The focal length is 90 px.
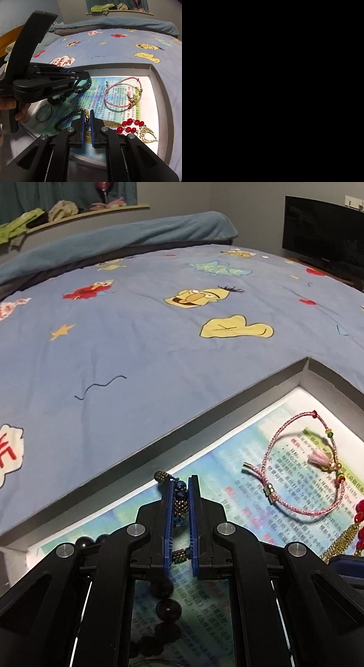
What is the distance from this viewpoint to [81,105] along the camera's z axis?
0.169 metres

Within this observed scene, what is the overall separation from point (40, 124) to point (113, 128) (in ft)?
0.493

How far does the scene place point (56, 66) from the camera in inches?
6.17

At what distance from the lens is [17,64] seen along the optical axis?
6.2cm

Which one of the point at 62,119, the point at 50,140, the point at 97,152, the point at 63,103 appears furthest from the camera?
the point at 63,103

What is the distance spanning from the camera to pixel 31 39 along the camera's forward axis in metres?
0.059

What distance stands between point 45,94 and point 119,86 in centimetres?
14.5

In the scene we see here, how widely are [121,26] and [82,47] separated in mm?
665

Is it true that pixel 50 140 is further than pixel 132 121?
No

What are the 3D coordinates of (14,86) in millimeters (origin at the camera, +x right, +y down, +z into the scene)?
(-74, -4, 60)

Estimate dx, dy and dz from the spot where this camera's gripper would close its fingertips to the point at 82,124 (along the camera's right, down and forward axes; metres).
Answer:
(-0.003, -0.003, -0.043)

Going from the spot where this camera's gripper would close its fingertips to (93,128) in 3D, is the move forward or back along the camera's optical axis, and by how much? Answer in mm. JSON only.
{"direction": "back", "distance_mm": 50}

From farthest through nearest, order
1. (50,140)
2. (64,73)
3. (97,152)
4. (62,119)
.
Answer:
(62,119) > (64,73) > (97,152) > (50,140)

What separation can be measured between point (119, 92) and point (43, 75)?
5.46 inches

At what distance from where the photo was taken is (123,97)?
15.6cm

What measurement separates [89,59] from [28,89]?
0.889 feet

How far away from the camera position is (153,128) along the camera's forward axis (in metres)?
0.097

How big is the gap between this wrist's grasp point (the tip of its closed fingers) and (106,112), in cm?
3.7

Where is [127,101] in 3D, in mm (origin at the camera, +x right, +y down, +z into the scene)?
(68, 19, 147)

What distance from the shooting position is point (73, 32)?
888mm

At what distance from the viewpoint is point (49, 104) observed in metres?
0.193

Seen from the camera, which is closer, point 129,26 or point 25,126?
point 25,126

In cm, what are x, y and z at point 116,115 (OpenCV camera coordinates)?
(4.2, 4.0, 13.5)

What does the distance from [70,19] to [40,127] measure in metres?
2.485

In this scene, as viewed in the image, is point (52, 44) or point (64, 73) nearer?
point (64, 73)

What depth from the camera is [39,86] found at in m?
0.074

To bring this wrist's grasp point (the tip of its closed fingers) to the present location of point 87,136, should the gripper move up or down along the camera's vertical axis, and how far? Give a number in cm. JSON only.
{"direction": "down", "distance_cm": 3.2}
